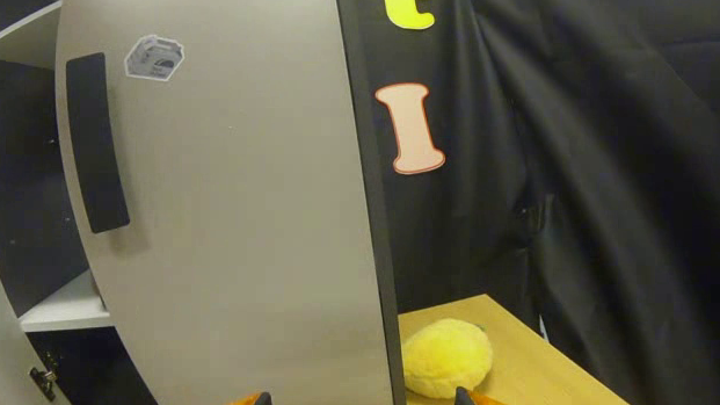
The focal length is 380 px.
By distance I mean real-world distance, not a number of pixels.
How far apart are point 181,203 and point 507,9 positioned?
1.200 meters

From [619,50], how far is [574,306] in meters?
0.785

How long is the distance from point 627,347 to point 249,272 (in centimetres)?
92.6

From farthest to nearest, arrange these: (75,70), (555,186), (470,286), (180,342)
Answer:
(470,286), (555,186), (180,342), (75,70)

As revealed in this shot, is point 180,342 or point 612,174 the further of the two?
point 612,174

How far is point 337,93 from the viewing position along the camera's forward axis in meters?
0.307

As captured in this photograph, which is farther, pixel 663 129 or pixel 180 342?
pixel 663 129

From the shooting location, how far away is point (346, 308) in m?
0.340

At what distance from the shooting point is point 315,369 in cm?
34.2

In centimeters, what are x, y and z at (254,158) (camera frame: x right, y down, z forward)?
(-8.5, -4.2, 28.9)

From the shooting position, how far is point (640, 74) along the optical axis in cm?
62.4

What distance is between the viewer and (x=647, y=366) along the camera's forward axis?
2.008 feet

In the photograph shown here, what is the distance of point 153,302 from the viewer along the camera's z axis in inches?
10.99

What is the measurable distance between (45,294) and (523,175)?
1.216 m

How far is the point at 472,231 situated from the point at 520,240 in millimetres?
156

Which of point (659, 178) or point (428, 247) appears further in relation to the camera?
point (428, 247)

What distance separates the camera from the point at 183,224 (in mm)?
277

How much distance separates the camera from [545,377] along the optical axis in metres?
0.540

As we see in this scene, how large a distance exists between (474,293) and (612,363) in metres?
0.523

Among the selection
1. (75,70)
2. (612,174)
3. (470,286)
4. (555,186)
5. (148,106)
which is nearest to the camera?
(75,70)

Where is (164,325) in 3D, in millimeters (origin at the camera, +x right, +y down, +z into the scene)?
(-180, 121, 286)

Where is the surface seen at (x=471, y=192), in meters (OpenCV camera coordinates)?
(0.352, -0.043, 1.138)

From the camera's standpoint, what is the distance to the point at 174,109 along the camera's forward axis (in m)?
0.256
